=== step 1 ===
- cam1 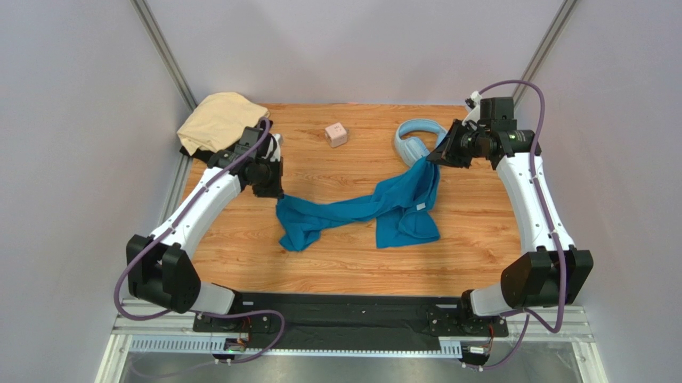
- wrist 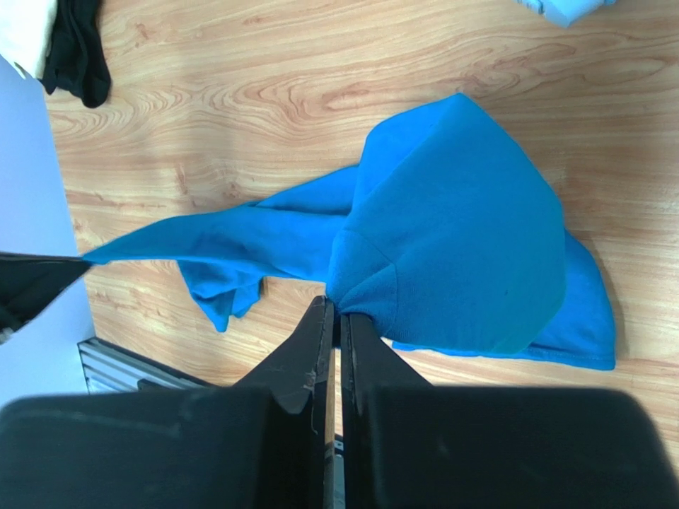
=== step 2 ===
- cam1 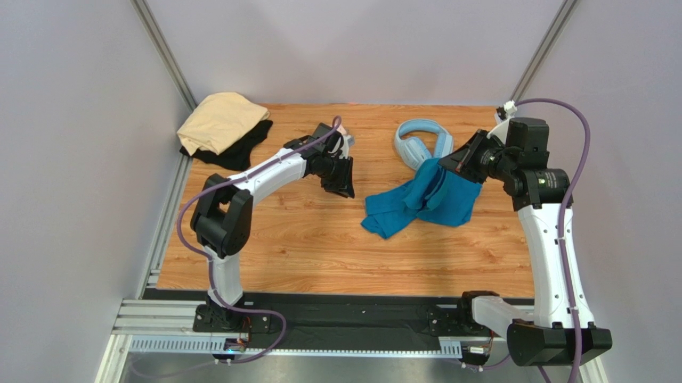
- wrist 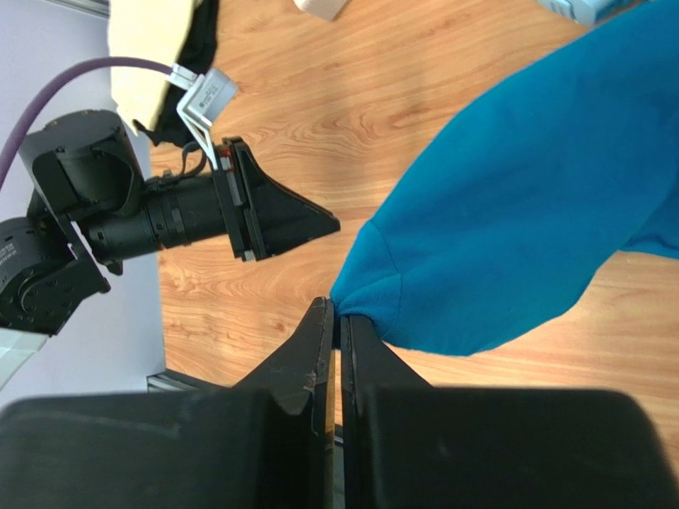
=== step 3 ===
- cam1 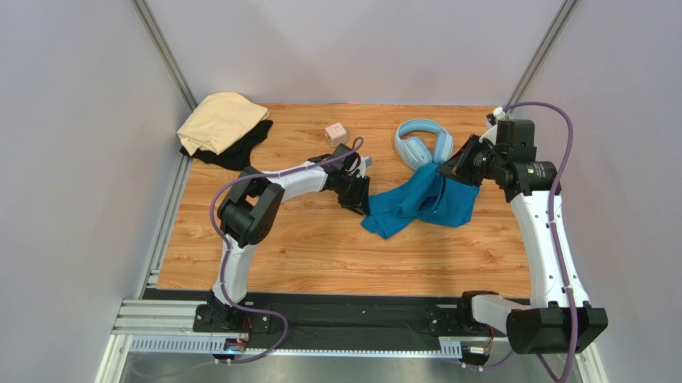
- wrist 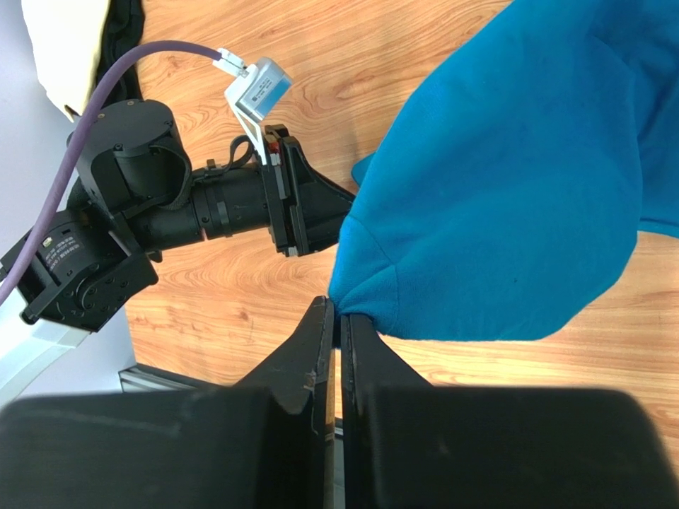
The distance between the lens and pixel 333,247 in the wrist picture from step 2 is 22.3in.
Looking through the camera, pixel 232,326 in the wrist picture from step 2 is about 28.6in away.
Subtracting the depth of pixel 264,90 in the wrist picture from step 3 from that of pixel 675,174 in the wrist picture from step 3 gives -2.1in.
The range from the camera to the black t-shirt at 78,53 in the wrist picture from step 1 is 23.5in.
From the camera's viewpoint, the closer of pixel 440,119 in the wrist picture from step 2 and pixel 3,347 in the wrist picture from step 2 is pixel 3,347 in the wrist picture from step 2.
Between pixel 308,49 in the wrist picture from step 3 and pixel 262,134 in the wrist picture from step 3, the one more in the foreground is pixel 262,134 in the wrist picture from step 3.
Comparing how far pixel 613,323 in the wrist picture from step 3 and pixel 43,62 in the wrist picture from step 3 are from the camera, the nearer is pixel 613,323 in the wrist picture from step 3.
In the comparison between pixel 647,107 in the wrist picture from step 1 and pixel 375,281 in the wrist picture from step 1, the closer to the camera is pixel 375,281 in the wrist picture from step 1.
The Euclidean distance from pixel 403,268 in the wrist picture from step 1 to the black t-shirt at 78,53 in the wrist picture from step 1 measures 25.3in.
